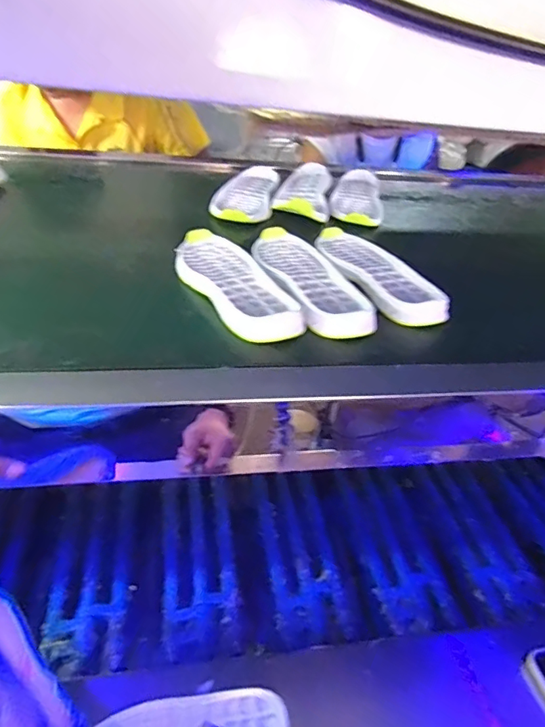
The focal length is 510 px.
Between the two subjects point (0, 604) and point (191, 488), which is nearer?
point (0, 604)

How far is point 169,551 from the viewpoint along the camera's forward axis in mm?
723

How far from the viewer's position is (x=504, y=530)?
0.815 metres

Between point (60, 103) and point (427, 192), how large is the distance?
0.986m

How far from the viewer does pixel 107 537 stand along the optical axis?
0.729m

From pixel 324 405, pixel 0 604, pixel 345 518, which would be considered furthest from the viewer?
pixel 324 405

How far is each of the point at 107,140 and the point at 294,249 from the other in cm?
100.7

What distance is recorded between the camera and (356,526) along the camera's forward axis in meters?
0.866

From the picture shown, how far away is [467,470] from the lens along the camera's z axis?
0.896 m

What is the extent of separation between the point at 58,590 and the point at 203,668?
0.217m

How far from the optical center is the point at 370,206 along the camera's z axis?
2.780 ft

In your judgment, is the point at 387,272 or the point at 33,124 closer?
the point at 387,272

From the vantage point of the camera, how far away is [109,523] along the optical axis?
2.456ft

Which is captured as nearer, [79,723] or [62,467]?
[79,723]

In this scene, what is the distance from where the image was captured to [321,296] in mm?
542

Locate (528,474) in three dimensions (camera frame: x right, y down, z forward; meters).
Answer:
(0.465, 0.201, 0.924)

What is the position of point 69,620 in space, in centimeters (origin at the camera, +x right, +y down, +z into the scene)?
(-24.9, 31.5, 62.4)

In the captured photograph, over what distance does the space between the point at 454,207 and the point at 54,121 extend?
3.631 feet

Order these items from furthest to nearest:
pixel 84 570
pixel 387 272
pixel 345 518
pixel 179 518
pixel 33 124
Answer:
pixel 33 124 → pixel 345 518 → pixel 179 518 → pixel 84 570 → pixel 387 272

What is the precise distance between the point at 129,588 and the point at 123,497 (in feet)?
0.494

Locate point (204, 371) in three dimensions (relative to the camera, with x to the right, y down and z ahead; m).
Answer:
(-0.058, 0.006, 0.436)

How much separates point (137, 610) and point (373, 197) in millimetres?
742

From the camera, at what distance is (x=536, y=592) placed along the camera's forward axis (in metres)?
0.727
